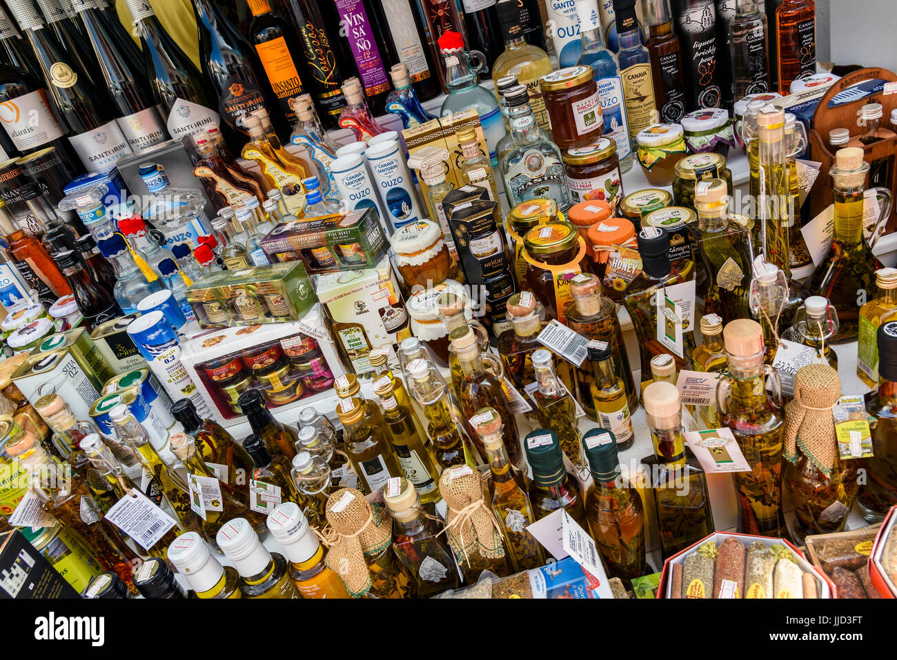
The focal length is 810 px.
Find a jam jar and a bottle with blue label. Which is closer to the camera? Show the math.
Jam jar: pixel (555, 265), depth ≈ 95.0 cm
Bottle with blue label: pixel (469, 89), depth ≈ 122.2 cm
Comparison: 95.0 < 122.2
Closer to the camera: jam jar
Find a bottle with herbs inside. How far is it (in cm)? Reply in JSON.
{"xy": [754, 427], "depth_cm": 73.1}
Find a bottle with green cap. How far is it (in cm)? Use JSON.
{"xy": [613, 510], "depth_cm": 76.1}
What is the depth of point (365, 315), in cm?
104.4
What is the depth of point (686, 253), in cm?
88.2
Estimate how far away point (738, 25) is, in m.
1.10
